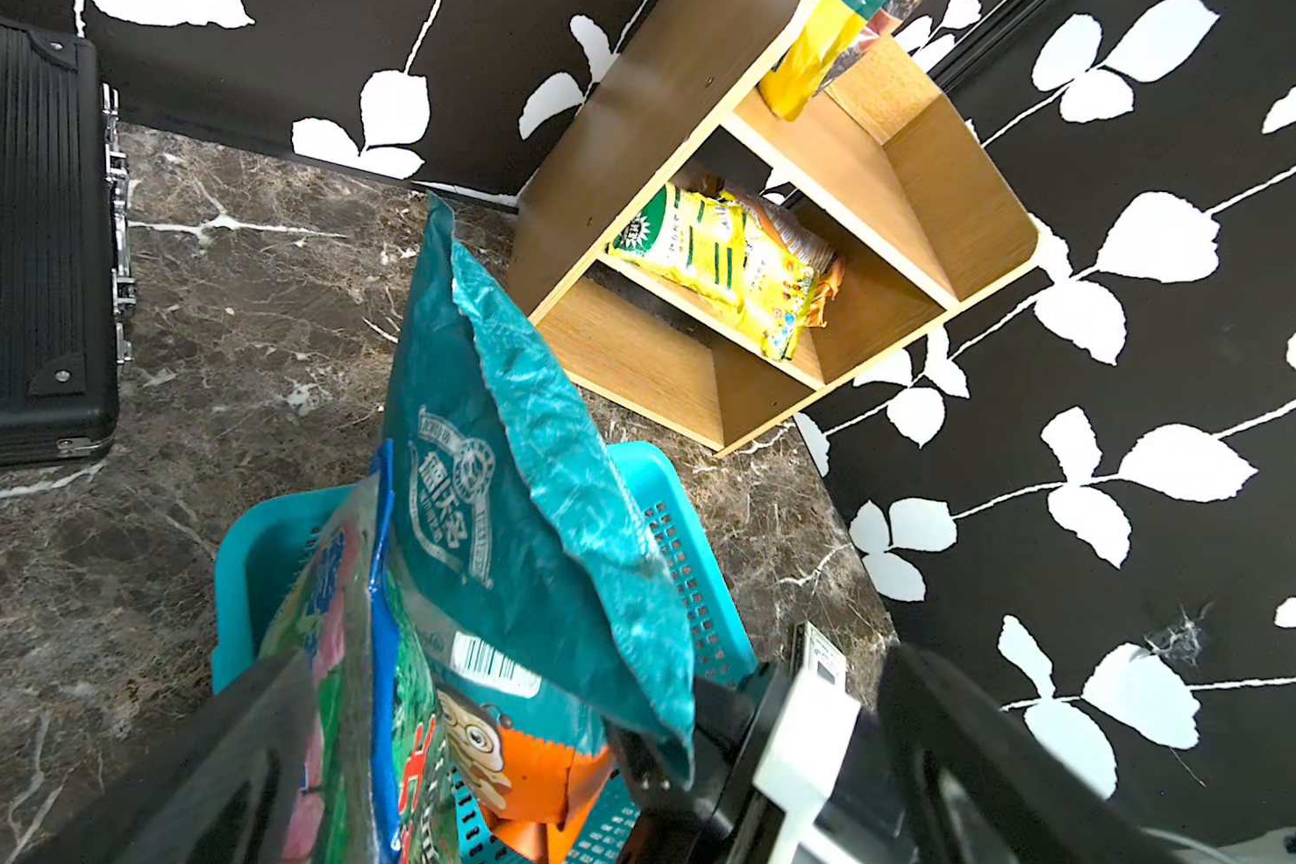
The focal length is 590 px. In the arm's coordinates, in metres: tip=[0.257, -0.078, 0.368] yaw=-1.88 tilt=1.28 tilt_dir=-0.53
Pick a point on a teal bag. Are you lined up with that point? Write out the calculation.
Teal bag: at (523, 542)
Where the gripper would land if lowered straight down: (213, 848)
Error right in the image ≈ 0.021 m
Error up in the image ≈ 0.056 m
Image right, in the arm's axes = (cos(yaw), sin(yaw)) = (cos(-1.88), sin(-1.88)) = (-0.304, -0.953)
Image up, in the arm's axes = (-sin(yaw), cos(yaw)) = (0.953, -0.304)
Move = error right · image right + error up · image up = 0.021 · (-0.304, -0.953) + 0.056 · (0.953, -0.304) = (0.047, -0.037) m
Goal = tip + move = (0.257, -0.078) + (0.047, -0.037) = (0.304, -0.115) m
Length of the move = √(0.047² + (-0.037)²) = 0.060 m
Lined up (within 0.02 m)? 0.060 ≥ 0.02, so no
